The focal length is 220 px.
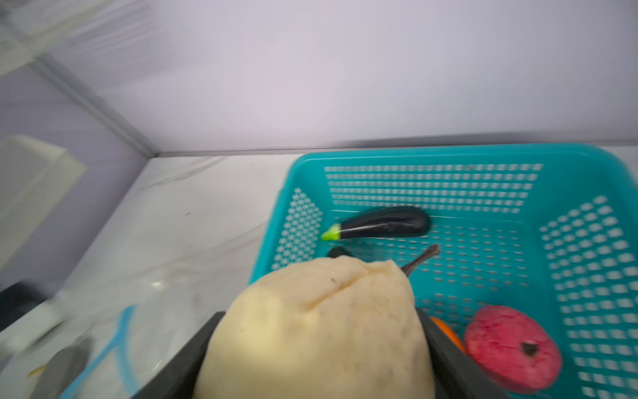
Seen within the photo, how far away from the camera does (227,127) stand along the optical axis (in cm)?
53.8

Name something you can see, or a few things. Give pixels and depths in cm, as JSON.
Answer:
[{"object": "cream food", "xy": [321, 328], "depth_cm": 6.3}, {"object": "eggplant", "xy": [379, 223], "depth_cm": 32.3}, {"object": "pink food", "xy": [511, 348], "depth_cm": 19.8}, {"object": "teal basket", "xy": [449, 155], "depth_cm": 26.7}]

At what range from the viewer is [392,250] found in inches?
13.12

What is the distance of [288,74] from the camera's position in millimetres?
383

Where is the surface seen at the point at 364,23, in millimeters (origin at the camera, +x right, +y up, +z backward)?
(64, 208, -293)

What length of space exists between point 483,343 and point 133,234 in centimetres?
67.8

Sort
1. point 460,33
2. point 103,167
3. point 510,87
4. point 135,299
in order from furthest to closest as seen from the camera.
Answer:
point 103,167 → point 135,299 → point 510,87 → point 460,33

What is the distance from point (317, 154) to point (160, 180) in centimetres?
51.3

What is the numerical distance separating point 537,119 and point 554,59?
9.0 centimetres

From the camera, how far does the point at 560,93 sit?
0.30 meters

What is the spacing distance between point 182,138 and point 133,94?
0.14 meters

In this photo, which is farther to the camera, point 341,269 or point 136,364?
point 136,364

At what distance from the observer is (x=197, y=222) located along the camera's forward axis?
19.25 inches

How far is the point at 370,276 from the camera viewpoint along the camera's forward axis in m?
0.08

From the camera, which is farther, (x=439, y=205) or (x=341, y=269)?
(x=439, y=205)

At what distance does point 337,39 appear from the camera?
0.32 m

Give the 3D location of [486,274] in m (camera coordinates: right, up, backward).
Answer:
(0.217, -0.097, -0.281)

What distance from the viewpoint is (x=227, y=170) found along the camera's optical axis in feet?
1.81
